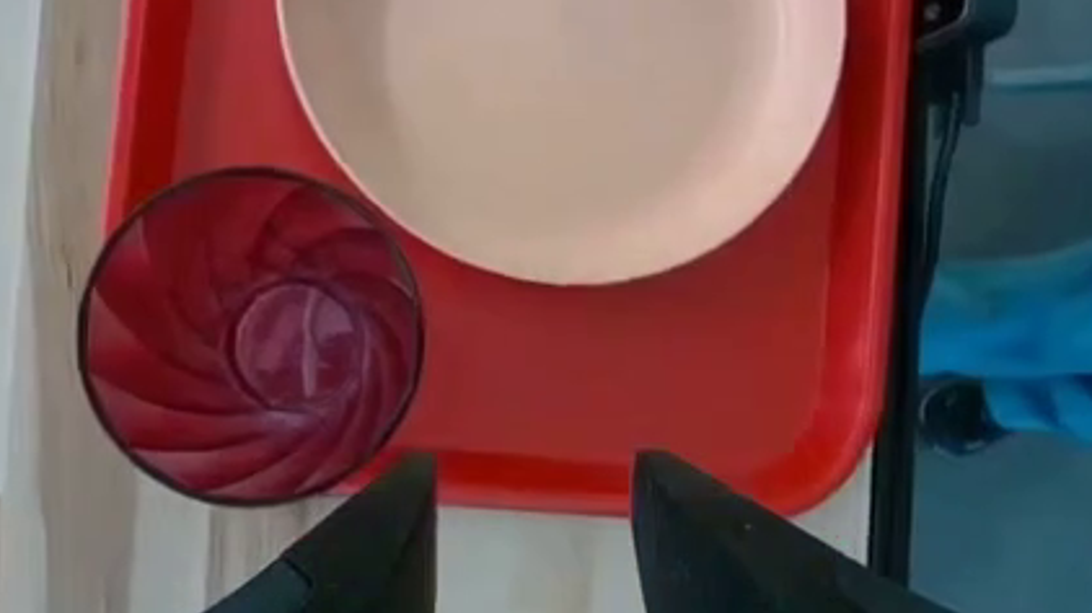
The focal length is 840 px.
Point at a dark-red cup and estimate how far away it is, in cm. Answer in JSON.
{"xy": [252, 309], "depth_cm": 24.0}
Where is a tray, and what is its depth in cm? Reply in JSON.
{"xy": [707, 363], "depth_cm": 40.6}
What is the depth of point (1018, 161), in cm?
144.7
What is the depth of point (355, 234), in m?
0.237
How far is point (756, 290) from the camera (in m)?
0.411
